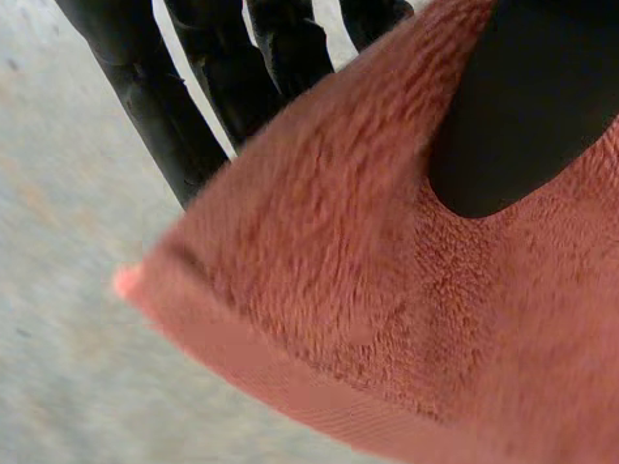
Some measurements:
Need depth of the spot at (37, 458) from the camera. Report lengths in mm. ~596 mm
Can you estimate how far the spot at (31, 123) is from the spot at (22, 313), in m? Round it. ~0.23 m
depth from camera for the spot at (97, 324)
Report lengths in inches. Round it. ~24 in
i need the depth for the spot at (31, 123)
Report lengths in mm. ~643 mm
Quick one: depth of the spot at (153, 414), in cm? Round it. ~61 cm
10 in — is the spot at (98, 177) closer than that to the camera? No
